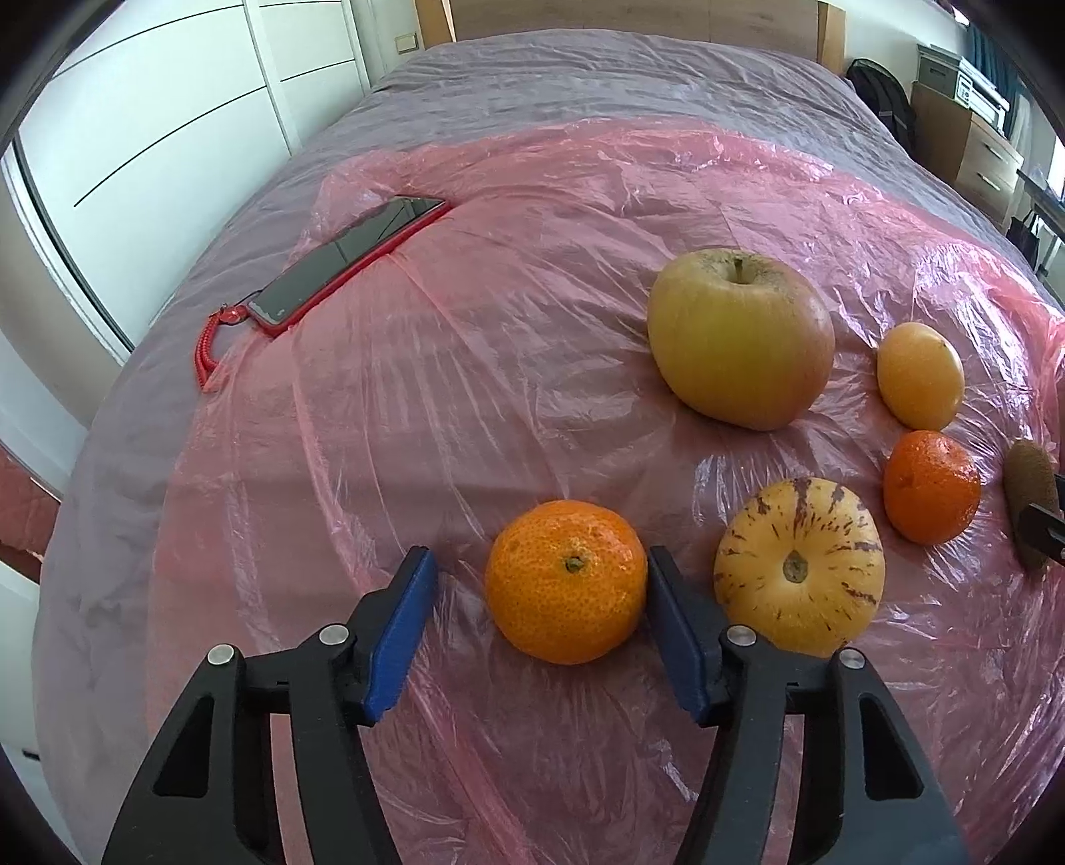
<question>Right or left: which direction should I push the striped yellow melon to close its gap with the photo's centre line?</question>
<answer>left</answer>
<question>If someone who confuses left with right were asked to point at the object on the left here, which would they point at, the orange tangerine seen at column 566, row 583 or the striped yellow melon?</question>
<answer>the striped yellow melon</answer>
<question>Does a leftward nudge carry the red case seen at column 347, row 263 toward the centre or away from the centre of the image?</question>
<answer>away from the centre</answer>
